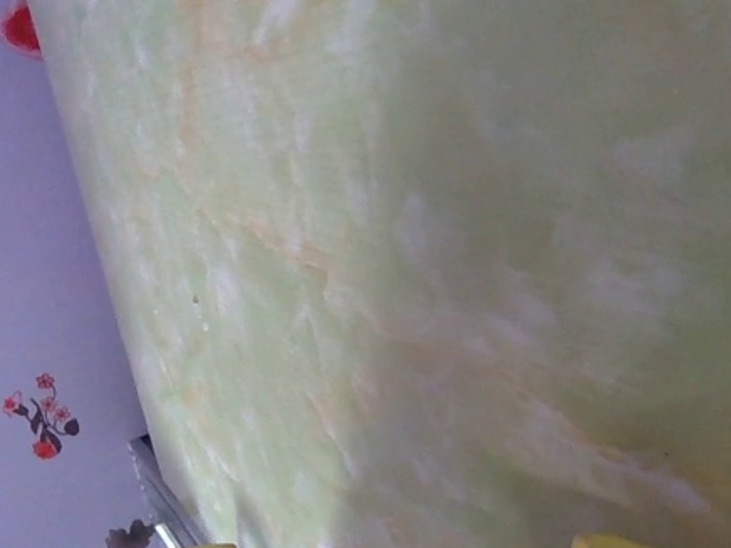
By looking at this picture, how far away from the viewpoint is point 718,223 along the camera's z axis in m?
0.077

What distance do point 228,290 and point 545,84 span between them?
16.1 cm

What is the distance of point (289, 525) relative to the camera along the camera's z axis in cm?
25.2

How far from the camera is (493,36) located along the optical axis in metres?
0.100

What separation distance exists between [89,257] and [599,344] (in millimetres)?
478

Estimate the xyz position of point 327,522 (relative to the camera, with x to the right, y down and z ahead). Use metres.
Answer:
(-0.013, 0.083, 0.215)

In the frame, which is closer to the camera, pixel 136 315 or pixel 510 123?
pixel 510 123

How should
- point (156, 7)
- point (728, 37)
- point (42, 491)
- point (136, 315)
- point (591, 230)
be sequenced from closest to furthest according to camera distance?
point (728, 37) < point (591, 230) < point (156, 7) < point (136, 315) < point (42, 491)

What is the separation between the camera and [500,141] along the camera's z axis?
104mm

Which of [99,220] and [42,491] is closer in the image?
[99,220]

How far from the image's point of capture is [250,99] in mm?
176

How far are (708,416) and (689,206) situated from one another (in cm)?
2.8

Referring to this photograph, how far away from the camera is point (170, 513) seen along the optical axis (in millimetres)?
485

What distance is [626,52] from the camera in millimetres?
82

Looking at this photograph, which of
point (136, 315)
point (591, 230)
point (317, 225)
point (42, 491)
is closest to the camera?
point (591, 230)

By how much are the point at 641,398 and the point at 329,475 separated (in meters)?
0.128

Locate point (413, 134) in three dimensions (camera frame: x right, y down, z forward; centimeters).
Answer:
(0.9, -2.6, 12.2)

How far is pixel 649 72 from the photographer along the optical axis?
3.16 inches

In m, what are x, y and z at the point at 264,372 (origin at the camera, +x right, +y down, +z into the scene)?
(-0.035, 0.034, 0.226)

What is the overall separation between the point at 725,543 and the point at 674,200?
49 millimetres

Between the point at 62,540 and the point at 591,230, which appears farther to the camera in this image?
the point at 62,540

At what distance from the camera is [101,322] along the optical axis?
0.521 m

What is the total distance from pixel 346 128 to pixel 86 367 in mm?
450
